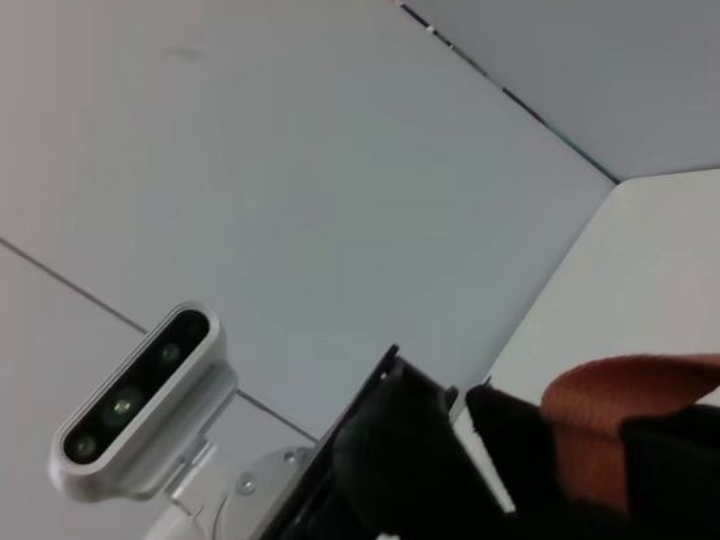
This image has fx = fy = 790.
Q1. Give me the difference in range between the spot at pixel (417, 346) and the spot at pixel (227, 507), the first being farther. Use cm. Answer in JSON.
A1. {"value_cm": 50.4}

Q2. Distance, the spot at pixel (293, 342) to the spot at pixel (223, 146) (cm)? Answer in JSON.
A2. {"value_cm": 19.7}

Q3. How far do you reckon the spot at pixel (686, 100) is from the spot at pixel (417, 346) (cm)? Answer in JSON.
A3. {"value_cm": 34.1}

